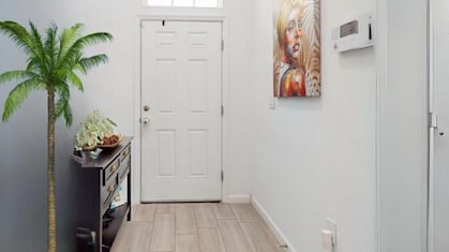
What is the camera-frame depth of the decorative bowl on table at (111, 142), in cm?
265.6
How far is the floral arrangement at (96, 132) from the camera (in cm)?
250.4
